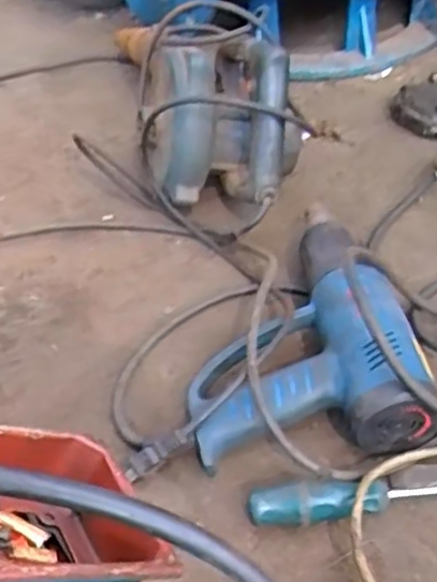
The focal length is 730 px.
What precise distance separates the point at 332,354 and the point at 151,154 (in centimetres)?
32.8

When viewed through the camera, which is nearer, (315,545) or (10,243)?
(315,545)

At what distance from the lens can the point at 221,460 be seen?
0.546 metres

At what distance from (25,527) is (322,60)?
81.0 centimetres

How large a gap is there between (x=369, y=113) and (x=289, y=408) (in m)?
0.491

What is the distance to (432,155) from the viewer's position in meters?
0.820

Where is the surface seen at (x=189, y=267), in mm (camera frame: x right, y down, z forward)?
(-28, -23, 723)

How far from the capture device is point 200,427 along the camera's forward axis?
540 millimetres

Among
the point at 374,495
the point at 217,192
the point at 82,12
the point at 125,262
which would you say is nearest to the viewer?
the point at 374,495

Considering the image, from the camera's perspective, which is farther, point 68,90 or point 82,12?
point 82,12

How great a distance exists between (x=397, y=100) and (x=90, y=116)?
0.378m

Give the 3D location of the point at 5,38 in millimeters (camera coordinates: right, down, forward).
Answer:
(-324, -385, 1147)

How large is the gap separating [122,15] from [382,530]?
2.859 ft

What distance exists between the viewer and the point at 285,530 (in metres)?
0.503

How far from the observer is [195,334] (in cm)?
65.8

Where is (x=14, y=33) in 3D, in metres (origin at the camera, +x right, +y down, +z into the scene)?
(-0.314, -0.395, 1.159)

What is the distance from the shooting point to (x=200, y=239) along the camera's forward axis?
2.467 feet

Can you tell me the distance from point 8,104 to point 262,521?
70.3cm

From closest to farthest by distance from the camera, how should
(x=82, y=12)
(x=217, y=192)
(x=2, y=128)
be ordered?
(x=217, y=192) < (x=2, y=128) < (x=82, y=12)

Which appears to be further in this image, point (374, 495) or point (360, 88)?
point (360, 88)

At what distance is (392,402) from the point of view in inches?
19.85

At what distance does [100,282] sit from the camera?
2.374 ft

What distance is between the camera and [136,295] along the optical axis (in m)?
0.696
